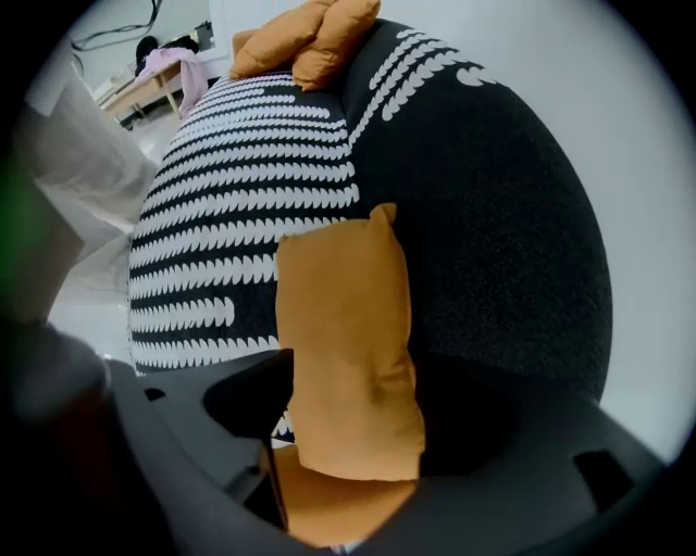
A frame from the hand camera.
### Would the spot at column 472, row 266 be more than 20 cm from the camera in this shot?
nope

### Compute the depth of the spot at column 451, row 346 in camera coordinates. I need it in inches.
5.8 in

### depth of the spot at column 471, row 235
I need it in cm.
13.0 cm

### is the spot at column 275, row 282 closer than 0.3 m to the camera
yep

